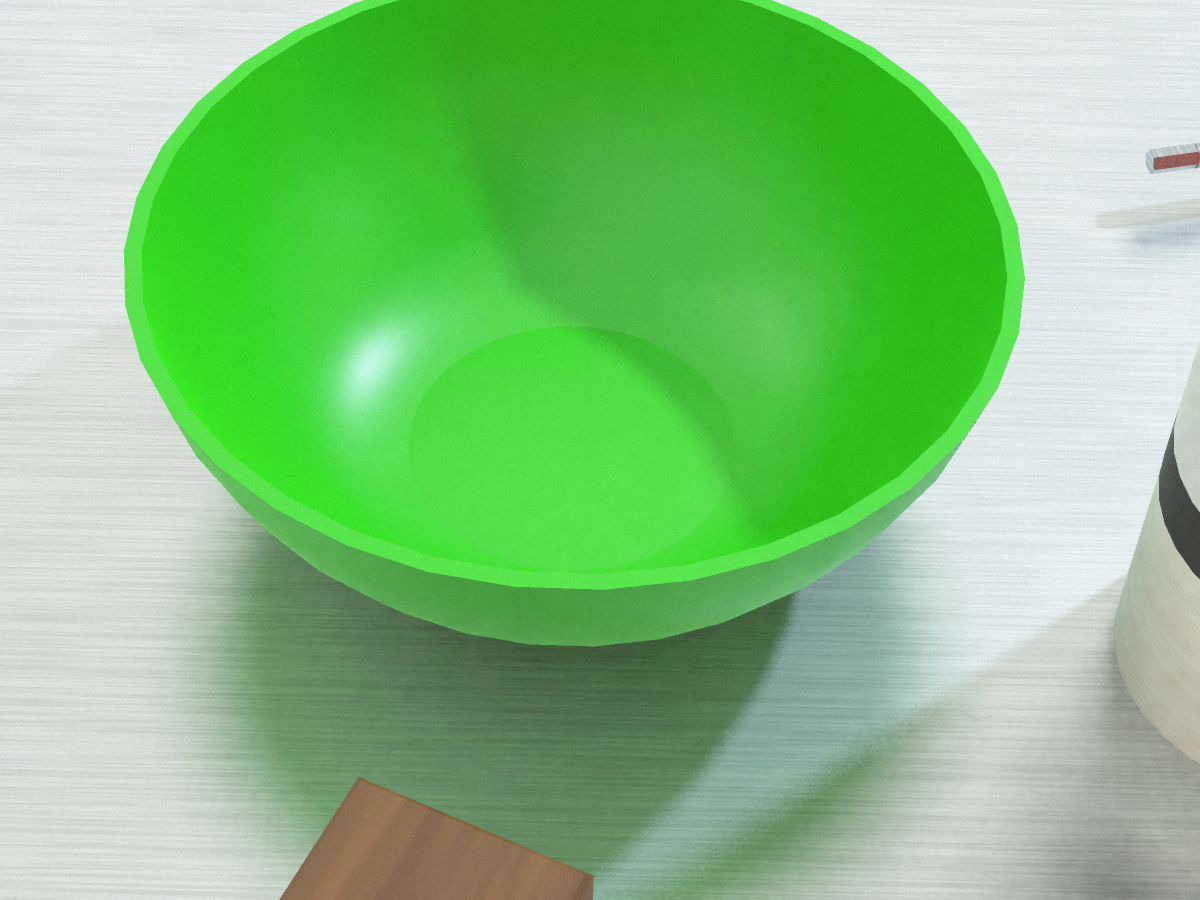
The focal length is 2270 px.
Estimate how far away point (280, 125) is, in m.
0.428
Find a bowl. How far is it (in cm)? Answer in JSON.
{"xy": [573, 304], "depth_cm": 45.4}
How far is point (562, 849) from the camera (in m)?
0.376
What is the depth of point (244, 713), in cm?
39.3
